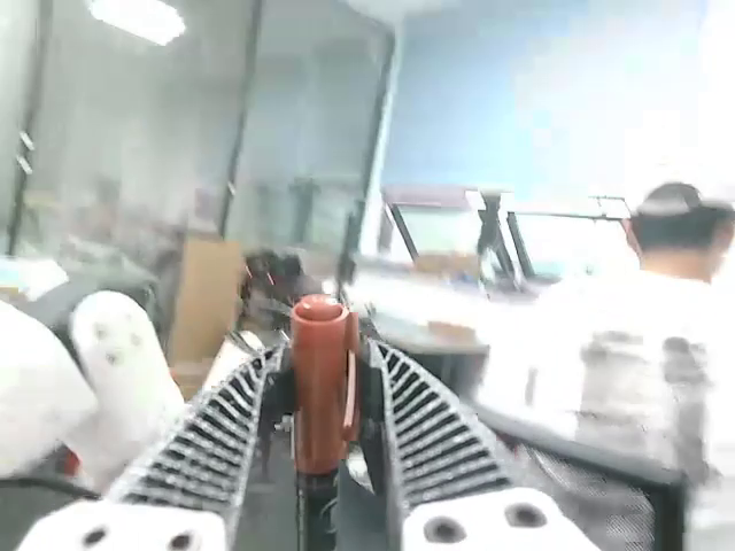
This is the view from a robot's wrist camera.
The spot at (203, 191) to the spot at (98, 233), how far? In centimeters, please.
56.3 cm
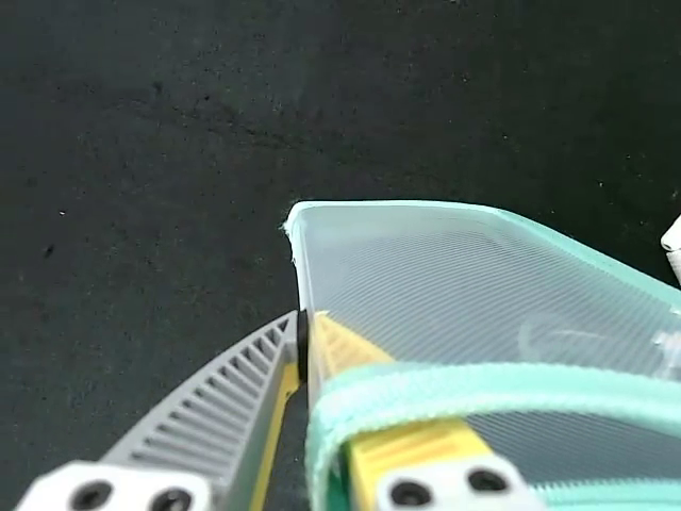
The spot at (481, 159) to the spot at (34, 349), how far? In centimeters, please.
29.9 cm
